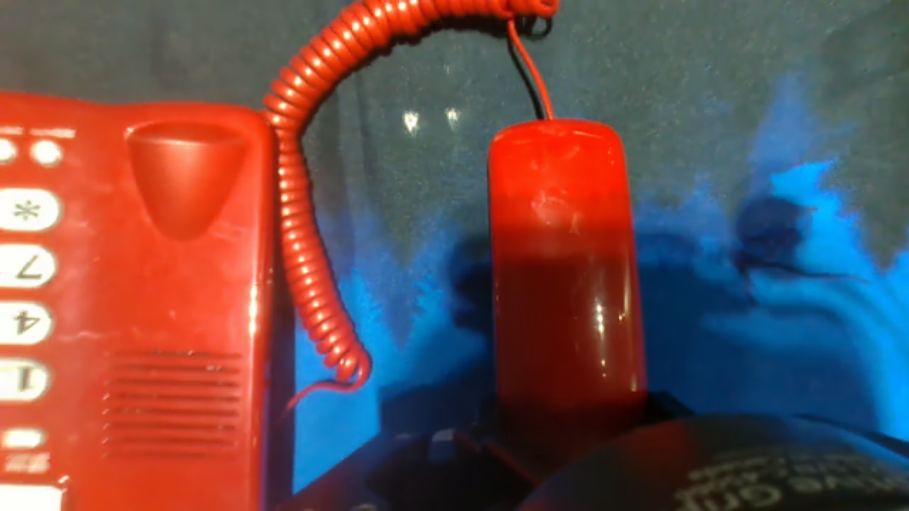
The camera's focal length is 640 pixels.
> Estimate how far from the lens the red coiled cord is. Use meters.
0.230 m
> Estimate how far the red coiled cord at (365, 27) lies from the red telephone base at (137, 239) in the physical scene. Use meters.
0.107 m
